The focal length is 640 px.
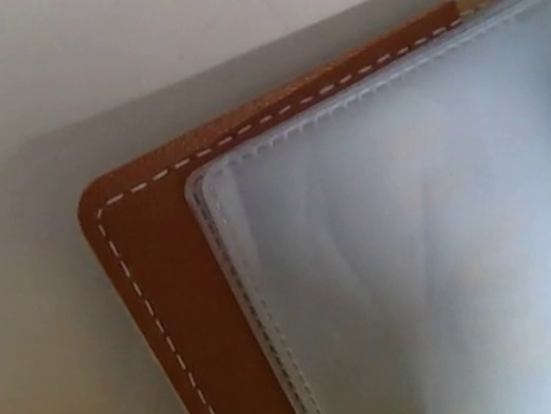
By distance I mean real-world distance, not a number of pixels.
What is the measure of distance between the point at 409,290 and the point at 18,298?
0.057 m

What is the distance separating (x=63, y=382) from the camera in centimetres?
9.2

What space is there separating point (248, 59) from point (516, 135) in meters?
0.041

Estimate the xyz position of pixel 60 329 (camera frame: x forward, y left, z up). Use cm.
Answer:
(9.0, 3.1, -1.8)

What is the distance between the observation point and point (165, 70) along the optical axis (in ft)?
0.284

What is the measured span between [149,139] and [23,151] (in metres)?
0.017

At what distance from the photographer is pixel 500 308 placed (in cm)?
10.0

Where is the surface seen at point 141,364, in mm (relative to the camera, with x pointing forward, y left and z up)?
(94, 20, -24)

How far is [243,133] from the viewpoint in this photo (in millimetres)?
86

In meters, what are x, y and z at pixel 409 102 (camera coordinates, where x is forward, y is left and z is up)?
(0.090, -0.019, 0.015)

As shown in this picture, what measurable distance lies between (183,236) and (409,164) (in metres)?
0.034

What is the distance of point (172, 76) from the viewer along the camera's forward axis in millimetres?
87

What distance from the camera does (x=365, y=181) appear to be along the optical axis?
3.56 inches

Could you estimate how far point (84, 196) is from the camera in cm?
8.3

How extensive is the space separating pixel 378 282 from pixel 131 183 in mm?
39

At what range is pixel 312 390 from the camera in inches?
3.73

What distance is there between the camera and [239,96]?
0.294 ft

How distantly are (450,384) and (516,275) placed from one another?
0.020 metres
